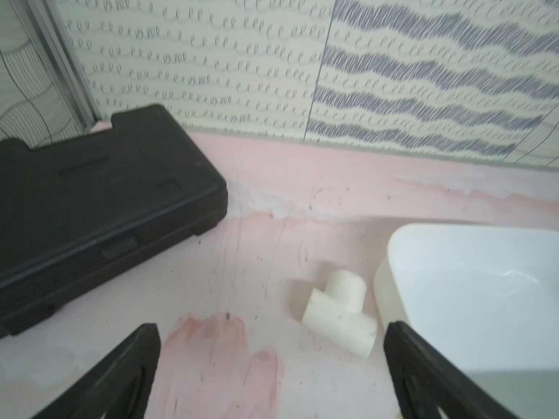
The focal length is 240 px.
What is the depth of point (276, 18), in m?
0.345
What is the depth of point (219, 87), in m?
0.415
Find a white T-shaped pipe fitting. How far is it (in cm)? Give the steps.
Location: (339, 314)
Endpoints: (311, 295), (376, 322)
Apparent span = √((376 - 311)² + (322 - 295)²) = 70 px
Real span ≈ 6.0 cm
Distance from the camera = focal length × real span / apparent span = 240 × 6.0 / 70 = 20.6 cm
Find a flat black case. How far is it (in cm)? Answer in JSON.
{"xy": [62, 220], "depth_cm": 22.4}
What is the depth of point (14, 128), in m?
0.334
